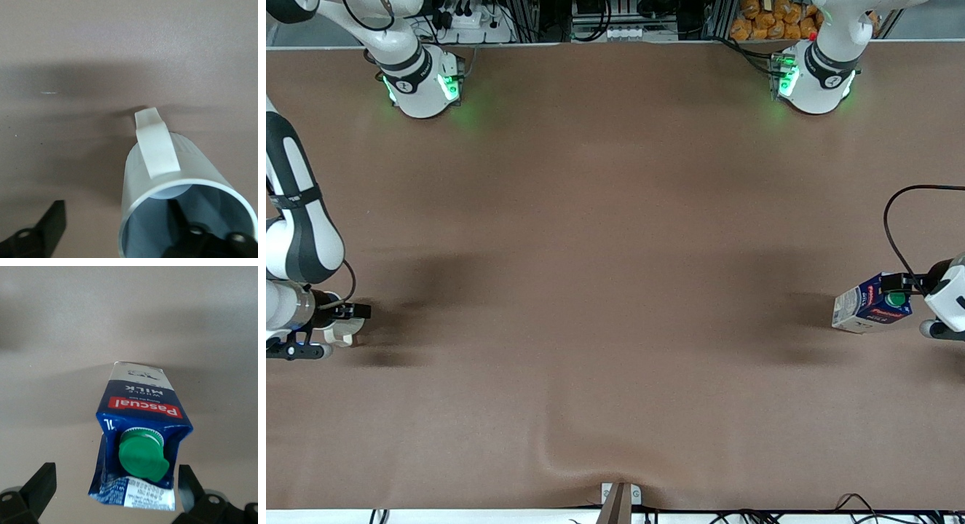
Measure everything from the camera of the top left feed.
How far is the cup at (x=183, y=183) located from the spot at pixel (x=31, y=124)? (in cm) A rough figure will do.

Around 17 centimeters, point to point.

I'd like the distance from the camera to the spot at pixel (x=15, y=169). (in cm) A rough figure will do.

It's about 23 centimeters away.

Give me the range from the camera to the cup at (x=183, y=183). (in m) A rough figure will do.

It's about 0.12 meters away.

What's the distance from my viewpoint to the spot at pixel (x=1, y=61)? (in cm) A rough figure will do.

20 centimeters from the camera.

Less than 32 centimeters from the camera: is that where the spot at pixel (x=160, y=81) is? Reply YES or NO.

YES

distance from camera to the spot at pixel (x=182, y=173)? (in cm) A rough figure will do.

It's about 13 centimeters away.

